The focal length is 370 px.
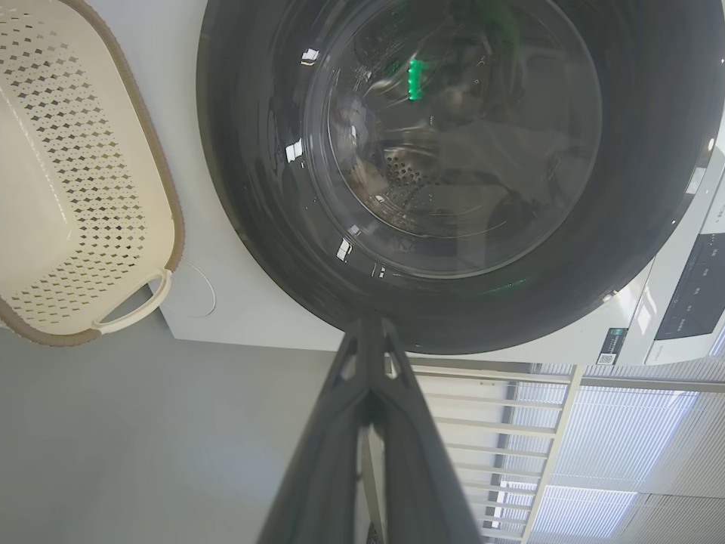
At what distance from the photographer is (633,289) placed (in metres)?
0.398

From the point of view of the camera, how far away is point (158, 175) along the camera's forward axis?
0.433 m

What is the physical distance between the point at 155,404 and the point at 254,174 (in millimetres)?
440

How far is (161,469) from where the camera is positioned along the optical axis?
2.015 ft

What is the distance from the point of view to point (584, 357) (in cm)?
46.2

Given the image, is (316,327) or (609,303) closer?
(609,303)

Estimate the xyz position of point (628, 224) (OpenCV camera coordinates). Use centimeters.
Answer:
(25.3, -4.5, 33.4)

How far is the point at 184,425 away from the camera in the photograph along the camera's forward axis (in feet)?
2.206

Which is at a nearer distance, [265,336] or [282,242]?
[282,242]

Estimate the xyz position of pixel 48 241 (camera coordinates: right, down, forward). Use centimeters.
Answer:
(-36.6, -3.6, 43.7)

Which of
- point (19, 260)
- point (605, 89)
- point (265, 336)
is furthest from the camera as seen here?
point (265, 336)

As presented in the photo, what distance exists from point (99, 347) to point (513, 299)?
20.88 inches

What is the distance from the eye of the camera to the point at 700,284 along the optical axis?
0.382 meters

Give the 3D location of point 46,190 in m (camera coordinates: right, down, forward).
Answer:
(-0.366, -0.095, 0.430)

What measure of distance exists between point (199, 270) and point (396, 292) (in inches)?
10.92

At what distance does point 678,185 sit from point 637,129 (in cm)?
6.1

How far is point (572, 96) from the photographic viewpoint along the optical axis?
1.090ft

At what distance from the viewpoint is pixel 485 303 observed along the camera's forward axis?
41.2cm

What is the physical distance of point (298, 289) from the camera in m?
0.438

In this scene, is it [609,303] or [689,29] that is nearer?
[689,29]

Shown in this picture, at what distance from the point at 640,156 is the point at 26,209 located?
63.0 cm

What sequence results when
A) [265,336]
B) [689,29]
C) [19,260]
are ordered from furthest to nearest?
[265,336] → [19,260] → [689,29]

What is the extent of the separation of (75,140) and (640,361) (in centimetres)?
72.4
